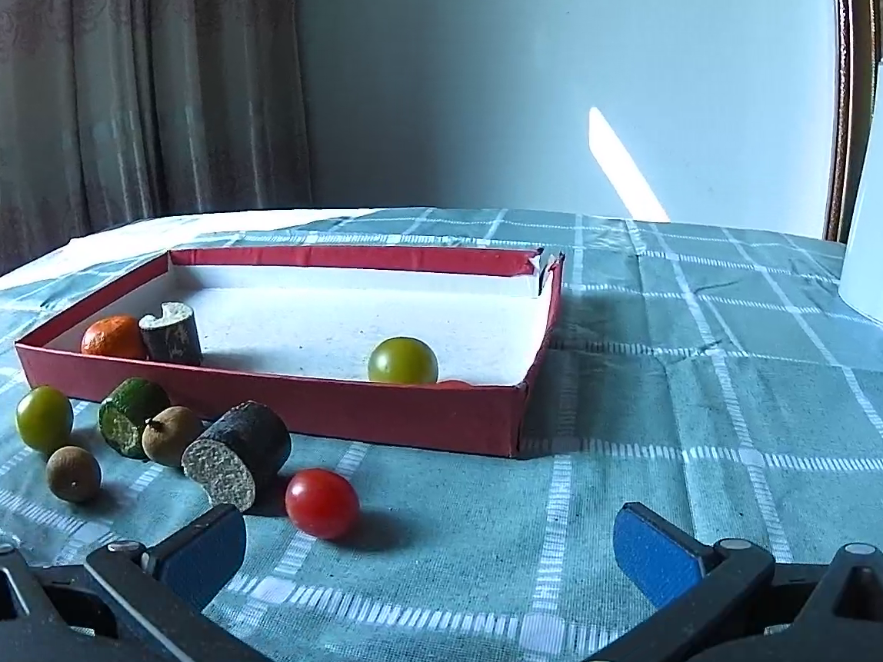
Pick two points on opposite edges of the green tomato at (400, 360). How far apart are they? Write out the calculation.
Physical span ~ 3.3 cm
Endpoints: (368, 360), (437, 360)
Apparent span = 437 - 368 = 69 px
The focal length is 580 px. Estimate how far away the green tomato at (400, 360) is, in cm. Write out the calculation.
Depth = focal length * physical span / apparent span = 580 * 3.3 / 69 = 27.7 cm
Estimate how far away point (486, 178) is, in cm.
120.6
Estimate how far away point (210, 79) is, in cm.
112.5
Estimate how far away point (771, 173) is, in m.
0.89
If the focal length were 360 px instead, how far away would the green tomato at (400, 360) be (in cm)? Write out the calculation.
Depth = focal length * physical span / apparent span = 360 * 3.3 / 69 = 17.2 cm
